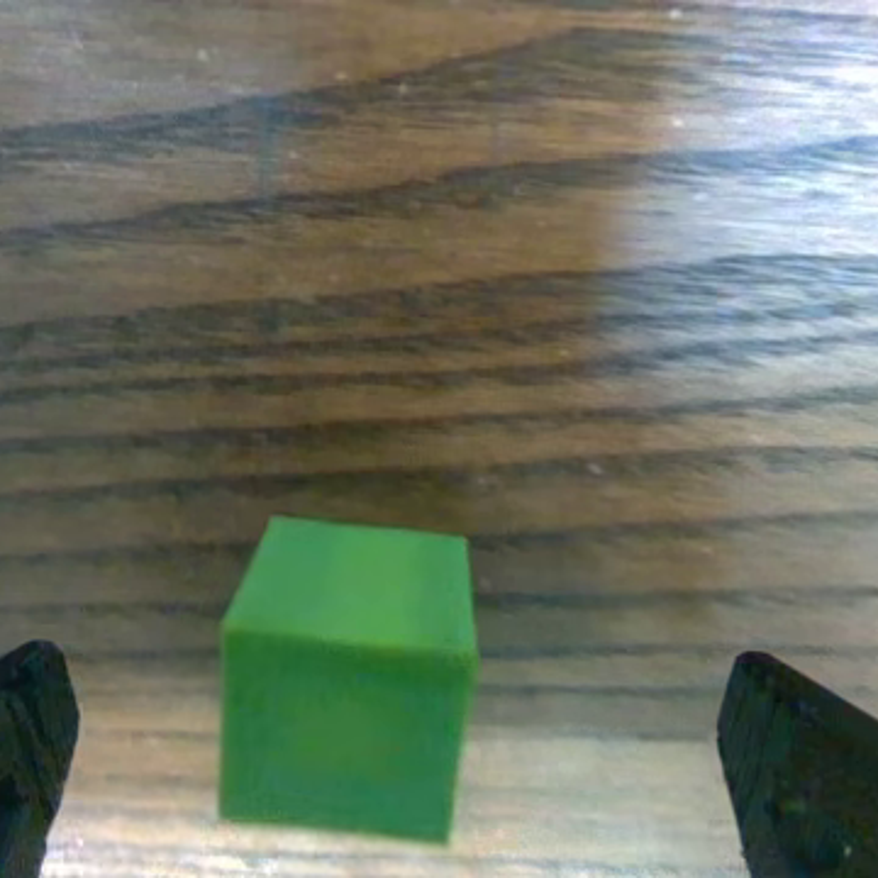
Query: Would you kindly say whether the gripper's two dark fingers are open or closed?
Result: Open, spread apart
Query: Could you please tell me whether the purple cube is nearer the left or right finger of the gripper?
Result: The cube is actually green rather than purple, and it is nearer the left finger.
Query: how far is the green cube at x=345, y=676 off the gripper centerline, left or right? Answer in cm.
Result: 0.5 cm left
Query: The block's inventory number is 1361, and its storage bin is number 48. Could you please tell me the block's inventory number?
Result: 1361
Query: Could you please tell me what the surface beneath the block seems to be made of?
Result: It seems to be made of wood, or a material with a wood-grain finish.
